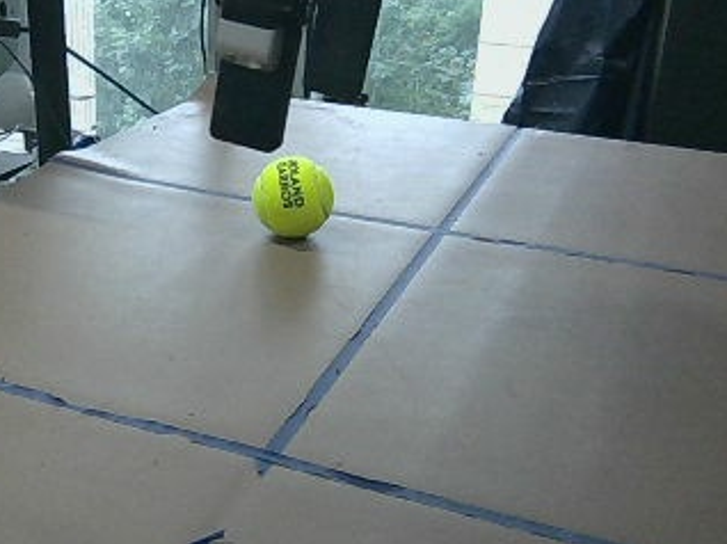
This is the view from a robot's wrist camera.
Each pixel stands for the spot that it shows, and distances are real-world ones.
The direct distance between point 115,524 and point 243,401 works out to 143 mm.
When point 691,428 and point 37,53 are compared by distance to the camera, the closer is point 691,428.
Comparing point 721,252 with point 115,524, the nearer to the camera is point 115,524.
